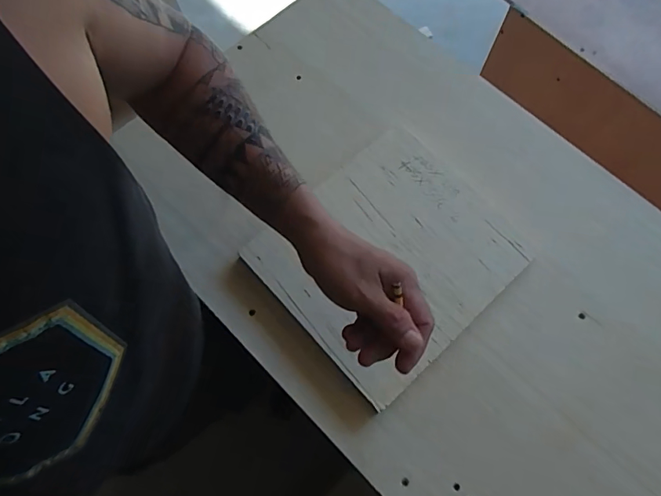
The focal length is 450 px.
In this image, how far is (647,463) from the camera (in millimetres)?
485

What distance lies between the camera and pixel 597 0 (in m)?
0.904

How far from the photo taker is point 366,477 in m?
0.479

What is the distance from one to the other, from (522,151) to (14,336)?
579 mm

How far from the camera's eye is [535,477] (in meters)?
0.482

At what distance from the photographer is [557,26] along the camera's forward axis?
0.880 meters

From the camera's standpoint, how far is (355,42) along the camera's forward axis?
68.1 cm

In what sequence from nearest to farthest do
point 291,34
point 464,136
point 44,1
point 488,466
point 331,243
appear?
point 44,1 < point 331,243 < point 488,466 < point 464,136 < point 291,34

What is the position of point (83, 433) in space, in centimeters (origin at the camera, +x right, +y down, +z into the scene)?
(-18.9, 14.2, 34.4)

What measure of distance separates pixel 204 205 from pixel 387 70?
0.332 metres

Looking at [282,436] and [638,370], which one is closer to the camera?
[638,370]

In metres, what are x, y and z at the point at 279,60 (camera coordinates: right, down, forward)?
(-0.074, -0.275, 0.658)

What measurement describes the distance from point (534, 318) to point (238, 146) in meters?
0.399

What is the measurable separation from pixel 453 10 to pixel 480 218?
168.1 centimetres

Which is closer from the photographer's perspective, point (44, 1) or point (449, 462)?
point (44, 1)

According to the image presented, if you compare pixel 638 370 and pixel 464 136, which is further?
pixel 464 136

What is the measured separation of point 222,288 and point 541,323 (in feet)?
1.267

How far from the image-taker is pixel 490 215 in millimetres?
567

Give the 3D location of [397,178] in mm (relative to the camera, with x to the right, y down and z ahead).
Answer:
(87, -90, 581)

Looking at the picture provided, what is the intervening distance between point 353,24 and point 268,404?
624mm

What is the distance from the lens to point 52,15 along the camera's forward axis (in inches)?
8.25

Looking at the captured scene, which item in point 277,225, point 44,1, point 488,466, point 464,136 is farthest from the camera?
point 464,136

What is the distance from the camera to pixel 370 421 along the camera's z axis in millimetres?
496
